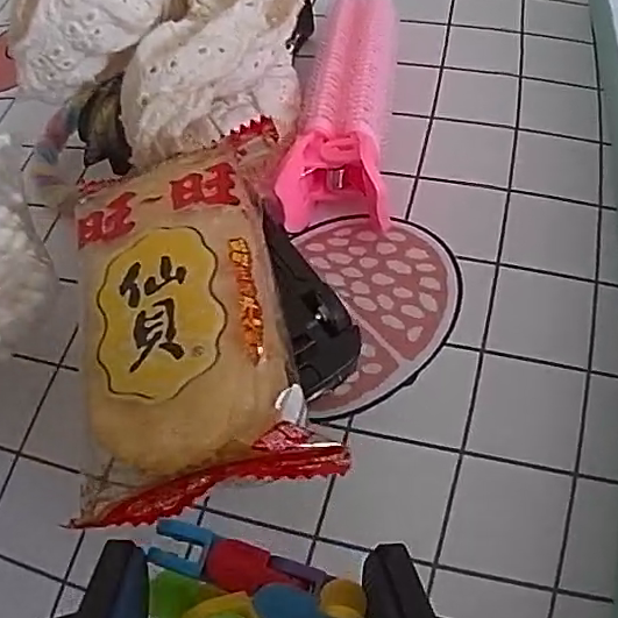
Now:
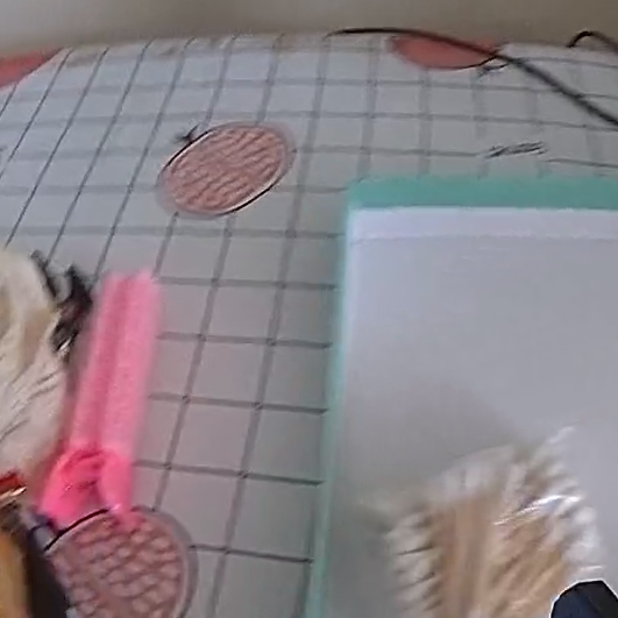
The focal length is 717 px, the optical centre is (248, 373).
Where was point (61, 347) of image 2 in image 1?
[291, 47]
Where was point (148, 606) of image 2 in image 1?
[404, 323]
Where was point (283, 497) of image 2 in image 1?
[561, 216]
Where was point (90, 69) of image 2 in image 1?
out of view
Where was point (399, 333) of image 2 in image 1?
out of view
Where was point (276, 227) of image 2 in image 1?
out of view
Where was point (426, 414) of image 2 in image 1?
out of view
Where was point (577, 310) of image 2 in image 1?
out of view
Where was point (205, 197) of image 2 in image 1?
out of view
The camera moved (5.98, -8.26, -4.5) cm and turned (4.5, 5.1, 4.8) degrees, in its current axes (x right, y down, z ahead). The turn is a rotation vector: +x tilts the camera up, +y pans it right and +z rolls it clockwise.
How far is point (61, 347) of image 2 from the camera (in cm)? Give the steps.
Same point in image 1: (291, 47)
Lens distortion: too large to triangulate
Depth by eye ≈ 28.4 cm
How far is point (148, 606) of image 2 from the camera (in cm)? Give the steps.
Same point in image 1: (404, 323)
Lens distortion: too large to triangulate
Depth by eye ≈ 23.9 cm
